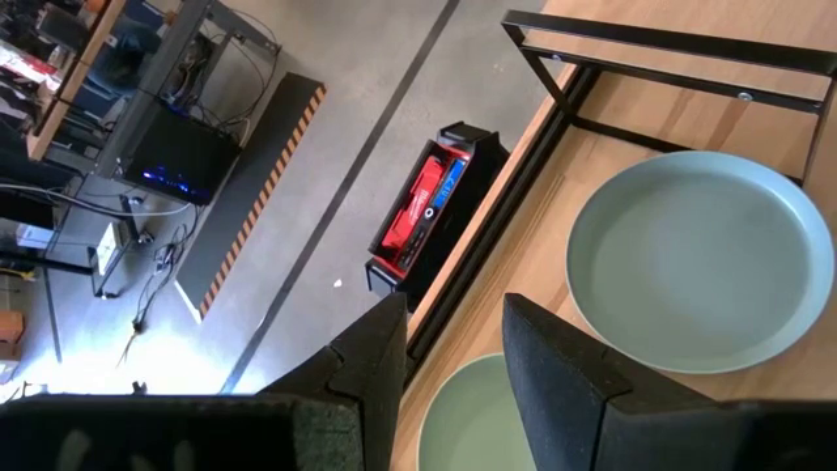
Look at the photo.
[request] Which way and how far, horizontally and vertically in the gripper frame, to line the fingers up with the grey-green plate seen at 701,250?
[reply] Right: 9.0 inches, down: 3.0 inches.
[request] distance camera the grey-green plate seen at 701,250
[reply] 14.1 inches.
